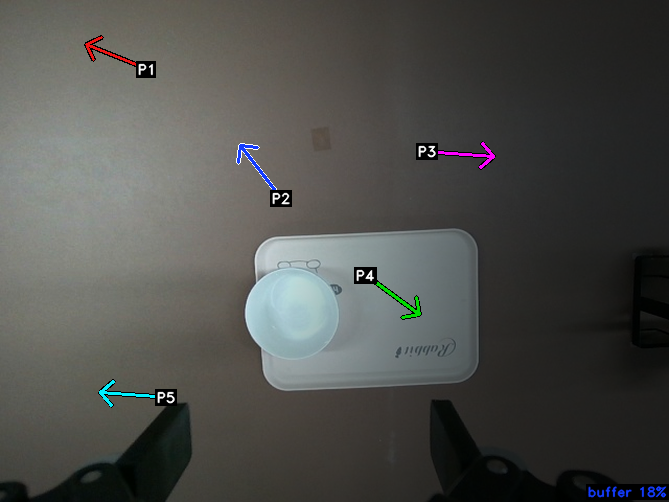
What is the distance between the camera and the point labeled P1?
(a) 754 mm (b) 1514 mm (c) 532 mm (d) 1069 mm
c

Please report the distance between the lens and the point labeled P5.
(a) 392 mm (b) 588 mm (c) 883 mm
b

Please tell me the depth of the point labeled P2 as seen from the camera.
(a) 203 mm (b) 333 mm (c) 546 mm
c

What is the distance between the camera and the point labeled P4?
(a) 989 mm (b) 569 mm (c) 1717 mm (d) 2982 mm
b

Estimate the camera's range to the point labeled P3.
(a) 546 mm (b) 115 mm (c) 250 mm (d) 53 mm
a

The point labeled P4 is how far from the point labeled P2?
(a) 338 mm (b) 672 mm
a

